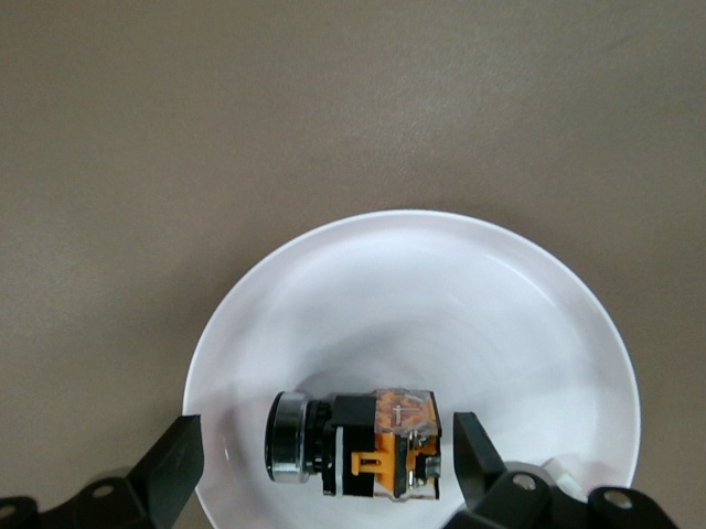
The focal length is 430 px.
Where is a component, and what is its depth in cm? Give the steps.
Location: (371, 443)
Opposite edges: (265, 444), (439, 444)
Size in pixels = 439 − 265 = 174 px
Real size ≈ 6.6 cm
Distance = focal length × real size ÷ size in pixels = 430 × 6.6 ÷ 174 = 16.3 cm
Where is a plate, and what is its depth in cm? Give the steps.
Location: (445, 303)
Opposite edges: (189, 372), (630, 366)
Size in pixels = √((630 − 189)² + (372 − 366)²) = 441 px
Real size ≈ 17.5 cm
Distance = focal length × real size ÷ size in pixels = 430 × 17.5 ÷ 441 = 17.1 cm
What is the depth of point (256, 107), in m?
0.174
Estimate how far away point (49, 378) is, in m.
0.196
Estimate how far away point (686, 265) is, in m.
0.176
